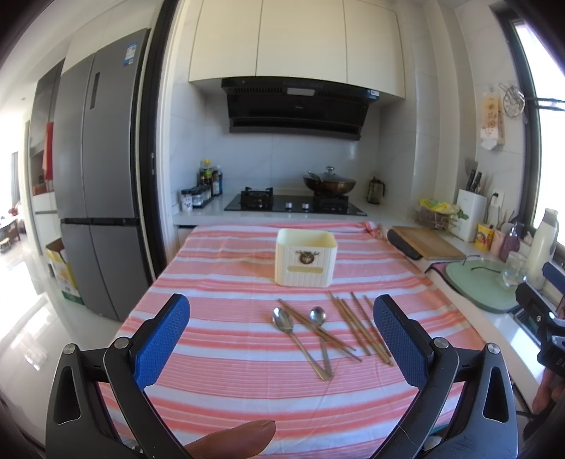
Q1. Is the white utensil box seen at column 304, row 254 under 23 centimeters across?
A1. yes

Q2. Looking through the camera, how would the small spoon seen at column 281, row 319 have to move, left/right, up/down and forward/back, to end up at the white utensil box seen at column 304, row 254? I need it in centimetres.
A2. right: 6 centimeters; up: 13 centimeters; forward: 11 centimeters

